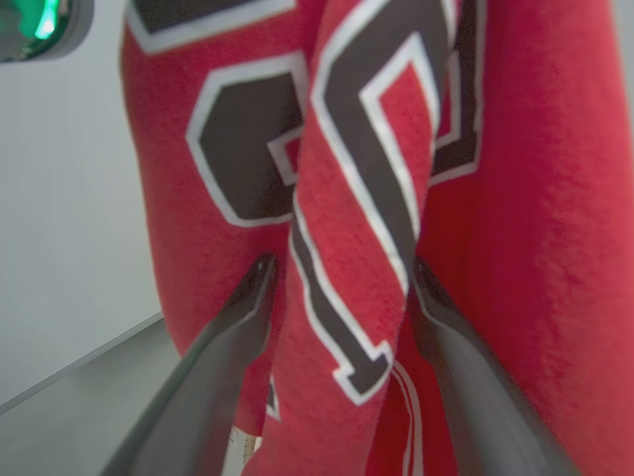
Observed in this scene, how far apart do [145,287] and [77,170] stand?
22.9 centimetres

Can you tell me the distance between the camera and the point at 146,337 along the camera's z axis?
65.4 centimetres

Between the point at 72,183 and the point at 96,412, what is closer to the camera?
the point at 72,183

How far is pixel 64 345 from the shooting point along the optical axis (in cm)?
52.1

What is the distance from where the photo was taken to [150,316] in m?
0.617

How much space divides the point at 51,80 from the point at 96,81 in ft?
0.156

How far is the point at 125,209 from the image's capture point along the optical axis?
1.636ft

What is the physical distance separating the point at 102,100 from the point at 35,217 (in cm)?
17.5

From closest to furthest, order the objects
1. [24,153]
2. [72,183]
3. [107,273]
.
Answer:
[24,153] → [72,183] → [107,273]

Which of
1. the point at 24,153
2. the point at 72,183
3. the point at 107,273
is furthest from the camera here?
the point at 107,273

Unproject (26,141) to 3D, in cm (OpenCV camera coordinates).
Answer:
(-34.9, -11.5, 38.7)

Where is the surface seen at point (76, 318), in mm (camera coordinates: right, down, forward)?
(-381, 128, 519)

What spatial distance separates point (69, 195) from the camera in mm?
440

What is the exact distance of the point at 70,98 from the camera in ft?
1.305

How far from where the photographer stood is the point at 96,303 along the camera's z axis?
1.745 feet

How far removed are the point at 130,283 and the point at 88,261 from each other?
81 millimetres

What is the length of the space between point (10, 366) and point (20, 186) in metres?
0.266

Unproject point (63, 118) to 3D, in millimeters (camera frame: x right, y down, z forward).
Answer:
(-314, -148, 401)

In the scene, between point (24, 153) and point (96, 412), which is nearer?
point (24, 153)

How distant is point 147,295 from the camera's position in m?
0.591

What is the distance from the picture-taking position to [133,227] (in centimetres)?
51.8

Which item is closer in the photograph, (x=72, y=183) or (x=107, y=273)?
(x=72, y=183)

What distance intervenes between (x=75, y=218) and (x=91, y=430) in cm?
33.4
